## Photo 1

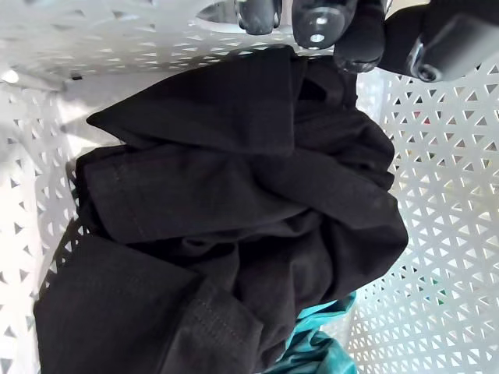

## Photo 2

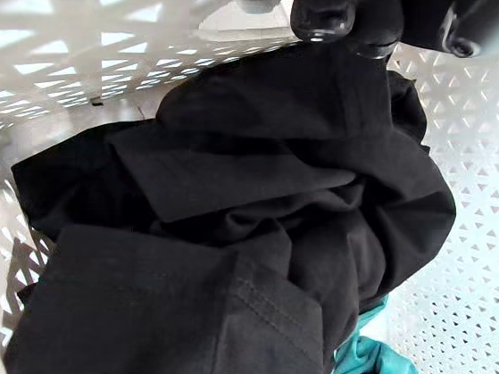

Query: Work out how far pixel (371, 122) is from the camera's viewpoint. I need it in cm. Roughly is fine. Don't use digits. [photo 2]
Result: nine centimetres
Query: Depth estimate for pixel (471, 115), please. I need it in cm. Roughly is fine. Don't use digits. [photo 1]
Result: thirteen centimetres
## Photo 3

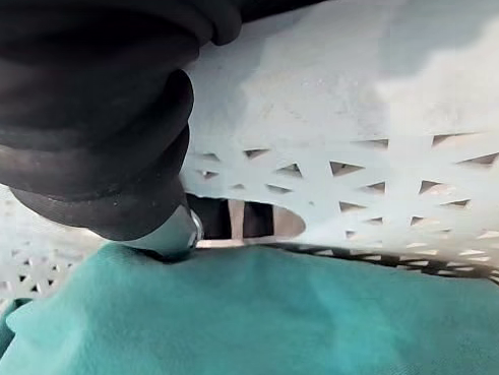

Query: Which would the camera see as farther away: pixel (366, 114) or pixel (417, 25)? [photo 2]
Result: pixel (366, 114)
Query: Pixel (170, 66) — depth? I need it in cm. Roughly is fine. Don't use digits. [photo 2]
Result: ten centimetres
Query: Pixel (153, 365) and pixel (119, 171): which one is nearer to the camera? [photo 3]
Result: pixel (119, 171)
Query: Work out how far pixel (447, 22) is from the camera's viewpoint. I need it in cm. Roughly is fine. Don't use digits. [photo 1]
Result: three centimetres
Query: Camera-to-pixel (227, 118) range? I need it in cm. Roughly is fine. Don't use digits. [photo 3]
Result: seven centimetres
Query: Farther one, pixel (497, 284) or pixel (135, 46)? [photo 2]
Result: pixel (497, 284)
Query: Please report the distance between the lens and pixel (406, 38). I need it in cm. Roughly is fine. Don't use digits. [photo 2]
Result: seven centimetres
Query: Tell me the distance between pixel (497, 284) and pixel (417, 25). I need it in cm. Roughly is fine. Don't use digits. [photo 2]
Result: twenty-three centimetres
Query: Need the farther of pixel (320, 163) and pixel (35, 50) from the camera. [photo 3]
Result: pixel (320, 163)
